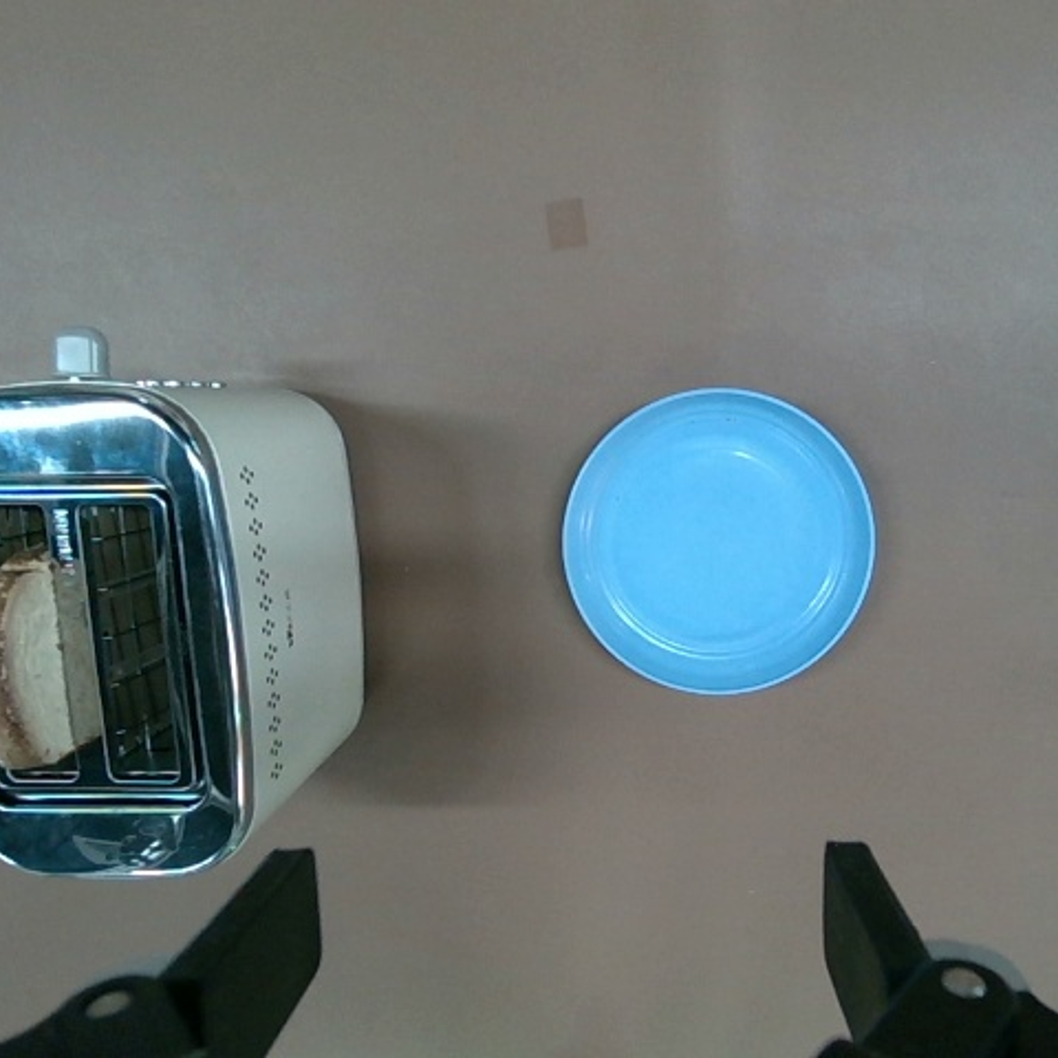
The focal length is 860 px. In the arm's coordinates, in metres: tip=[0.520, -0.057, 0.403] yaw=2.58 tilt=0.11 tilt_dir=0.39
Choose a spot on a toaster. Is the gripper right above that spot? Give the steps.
Toaster: pixel (190, 505)
Going straight down, the gripper lands at: (654, 523)
Error right in the picture: about -0.209 m
Error up in the picture: about 0.040 m
Picture right, in the arm's axes = (cos(yaw), sin(yaw)) = (cos(2.58), sin(2.58)) = (-0.846, 0.533)
Picture up, in the arm's axes = (-sin(yaw), cos(yaw)) = (-0.533, -0.846)
Move = error right * picture right + error up * picture up = -0.209 * (-0.846, 0.533) + 0.040 * (-0.533, -0.846) = (0.155, -0.145) m
Target = tip + move = (0.520, -0.057) + (0.155, -0.145) = (0.675, -0.202) m
Distance to move = sqrt(0.155^2 + (-0.145)^2) = 0.212 m
Lined up (within 0.02 m)? 0.212 >= 0.02, so no
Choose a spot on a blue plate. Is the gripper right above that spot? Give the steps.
Blue plate: pixel (719, 512)
Going straight down, the gripper lands at: (654, 523)
Error right in the picture: about 0.042 m
Error up in the picture: about 0.006 m
Picture right, in the arm's axes = (cos(yaw), sin(yaw)) = (cos(2.58), sin(2.58)) = (-0.846, 0.533)
Picture up, in the arm's axes = (-sin(yaw), cos(yaw)) = (-0.533, -0.846)
Move = error right * picture right + error up * picture up = 0.042 * (-0.846, 0.533) + 0.006 * (-0.533, -0.846) = (-0.039, 0.017) m
Target = tip + move = (0.520, -0.057) + (-0.039, 0.017) = (0.481, -0.040) m
Distance to move = sqrt((-0.039)^2 + 0.017^2) = 0.043 m
Lined up (within 0.02 m)? 0.043 >= 0.02, so no
